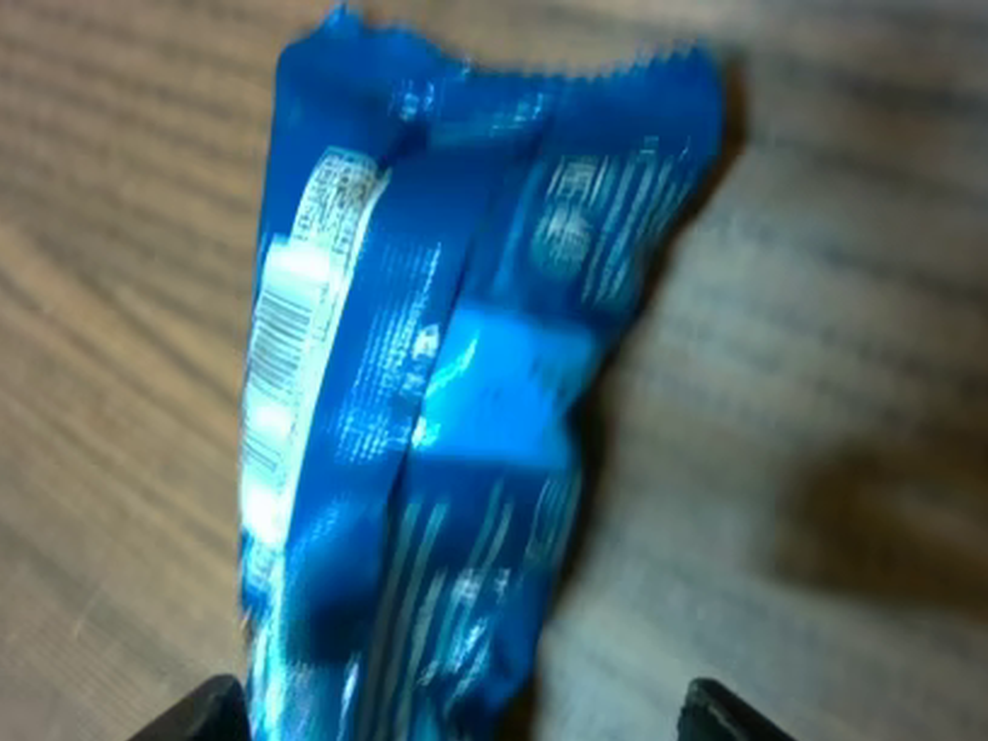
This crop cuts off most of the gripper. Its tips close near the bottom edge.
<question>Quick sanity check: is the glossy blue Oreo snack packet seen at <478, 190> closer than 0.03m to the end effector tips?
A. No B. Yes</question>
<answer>A</answer>
